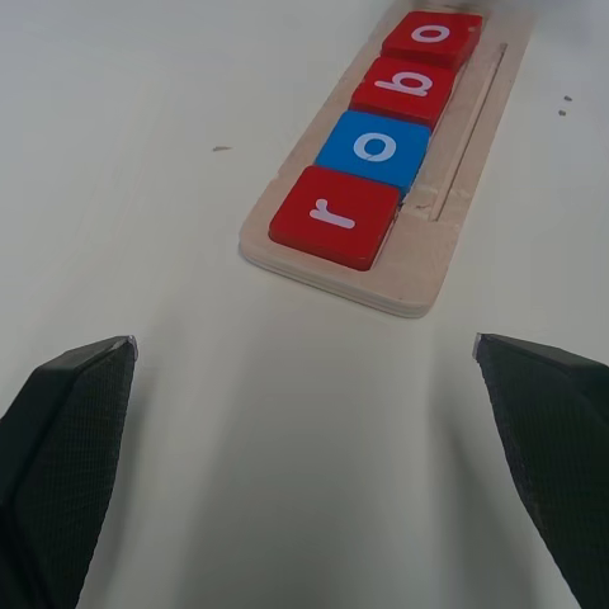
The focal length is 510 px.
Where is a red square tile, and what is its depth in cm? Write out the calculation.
Position in the image: (335, 216)
Opposite edges: (285, 198), (385, 232)
Size in pixels = √((385 − 285)² + (232 − 198)²) = 106 px
Real size ≈ 3.2 cm
Distance from the camera = focal length × real size / size in pixels = 510 × 3.2 / 106 = 15.4 cm
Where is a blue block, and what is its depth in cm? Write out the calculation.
Position in the image: (372, 146)
Opposite edges: (332, 132), (420, 162)
Size in pixels = √((420 − 332)² + (162 − 132)²) = 93 px
Real size ≈ 3.1 cm
Distance from the camera = focal length × real size / size in pixels = 510 × 3.1 / 93 = 17.0 cm
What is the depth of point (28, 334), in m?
0.147
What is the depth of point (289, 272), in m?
0.149
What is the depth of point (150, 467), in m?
0.123
